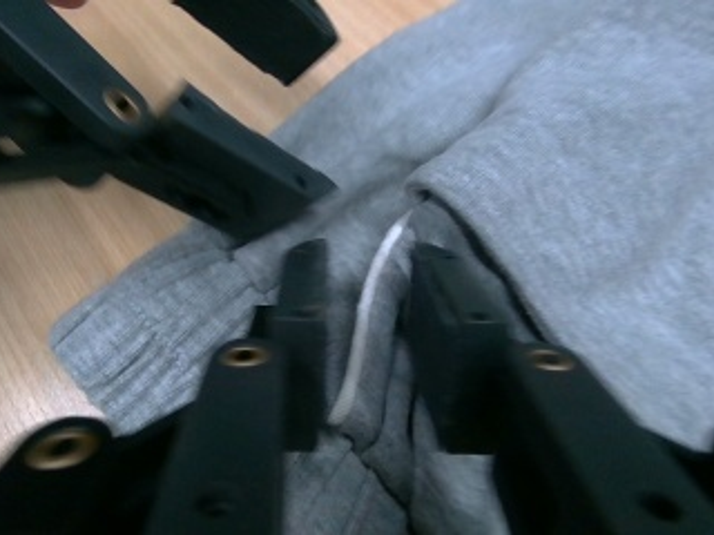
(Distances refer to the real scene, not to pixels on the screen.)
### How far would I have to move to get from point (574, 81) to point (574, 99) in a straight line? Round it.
~0.01 meters

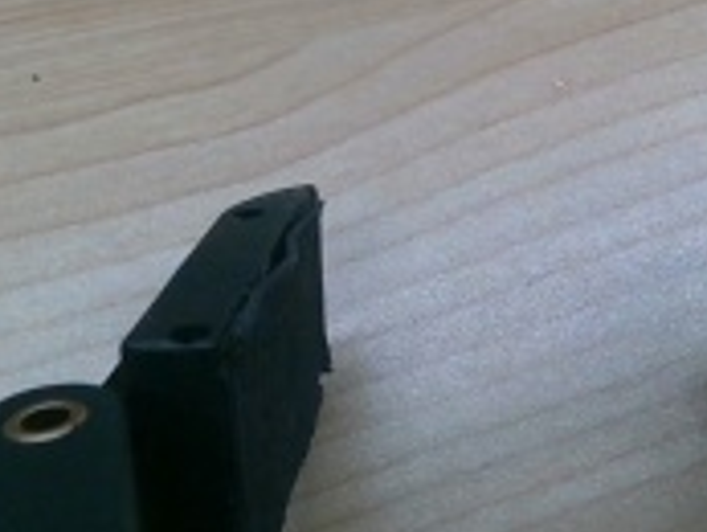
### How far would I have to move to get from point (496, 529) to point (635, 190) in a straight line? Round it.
~0.05 meters

